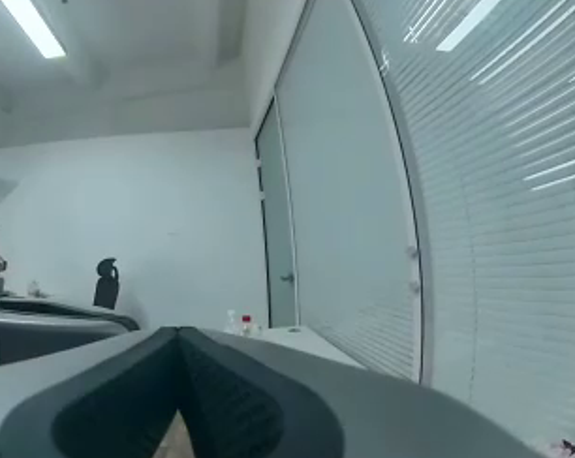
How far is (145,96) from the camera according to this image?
8.570 feet

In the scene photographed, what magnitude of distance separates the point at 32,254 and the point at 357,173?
3.058 meters

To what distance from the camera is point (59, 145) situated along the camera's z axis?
230.8cm

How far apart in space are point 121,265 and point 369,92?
2509 mm

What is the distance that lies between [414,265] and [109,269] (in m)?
2.131

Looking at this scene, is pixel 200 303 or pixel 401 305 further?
pixel 200 303

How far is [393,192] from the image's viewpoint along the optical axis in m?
0.928

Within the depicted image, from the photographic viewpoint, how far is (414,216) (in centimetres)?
83.7

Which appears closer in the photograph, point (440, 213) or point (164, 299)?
point (440, 213)

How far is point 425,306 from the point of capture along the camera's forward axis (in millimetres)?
820

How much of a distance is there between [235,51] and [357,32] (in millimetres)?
2541

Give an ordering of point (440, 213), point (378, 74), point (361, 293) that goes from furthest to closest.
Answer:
point (361, 293) → point (378, 74) → point (440, 213)

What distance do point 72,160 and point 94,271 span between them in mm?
1243

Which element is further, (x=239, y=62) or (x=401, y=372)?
(x=239, y=62)

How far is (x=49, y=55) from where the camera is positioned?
1.405 m

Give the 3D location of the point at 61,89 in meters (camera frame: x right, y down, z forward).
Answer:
(-2.555, -1.654, 2.345)

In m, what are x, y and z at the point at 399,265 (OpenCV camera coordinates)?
(0.346, 0.114, 0.928)

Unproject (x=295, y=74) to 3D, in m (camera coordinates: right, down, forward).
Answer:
(0.096, -0.892, 1.572)

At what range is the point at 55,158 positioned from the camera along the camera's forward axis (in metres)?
2.290

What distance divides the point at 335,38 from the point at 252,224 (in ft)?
6.351

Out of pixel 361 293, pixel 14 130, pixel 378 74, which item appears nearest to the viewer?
pixel 378 74

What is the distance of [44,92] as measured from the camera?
2.282m

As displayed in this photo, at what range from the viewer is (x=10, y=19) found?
4.234ft
